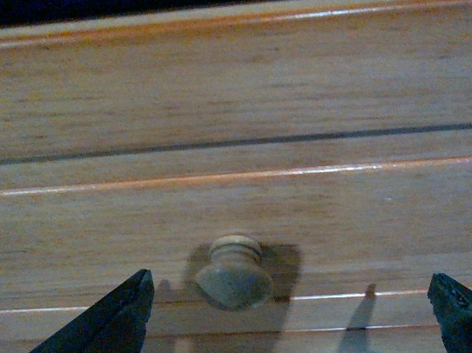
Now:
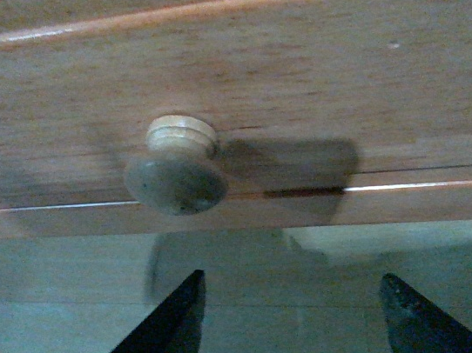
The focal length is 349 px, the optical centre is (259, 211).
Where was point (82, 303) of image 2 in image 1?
out of view
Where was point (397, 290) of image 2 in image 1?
on the gripper
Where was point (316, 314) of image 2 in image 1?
out of view
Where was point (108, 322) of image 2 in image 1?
out of view
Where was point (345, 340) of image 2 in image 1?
out of view
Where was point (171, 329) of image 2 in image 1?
on the gripper
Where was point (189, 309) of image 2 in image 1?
on the gripper
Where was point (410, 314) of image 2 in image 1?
on the gripper
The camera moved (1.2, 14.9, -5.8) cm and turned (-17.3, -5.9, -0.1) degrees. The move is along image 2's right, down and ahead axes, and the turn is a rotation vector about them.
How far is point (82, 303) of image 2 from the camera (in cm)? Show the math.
Match in image 1: out of view, so can't triangulate
Depth ≈ 45.0 cm
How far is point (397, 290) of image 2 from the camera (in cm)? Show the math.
Match in image 1: it moves with the camera, so can't triangulate
Depth ≈ 9.2 cm
